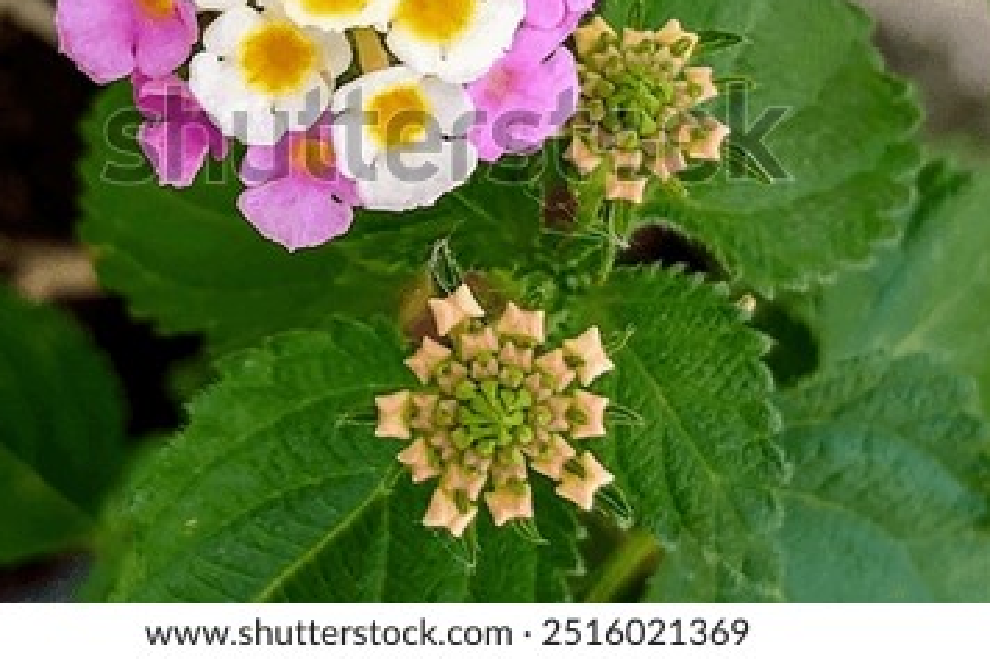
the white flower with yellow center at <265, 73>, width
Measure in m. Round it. 0.01 m
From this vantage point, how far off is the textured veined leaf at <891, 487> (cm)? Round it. 22 cm
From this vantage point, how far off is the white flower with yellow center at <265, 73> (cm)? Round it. 18 cm
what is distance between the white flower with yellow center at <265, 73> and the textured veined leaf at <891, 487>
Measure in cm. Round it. 8 cm
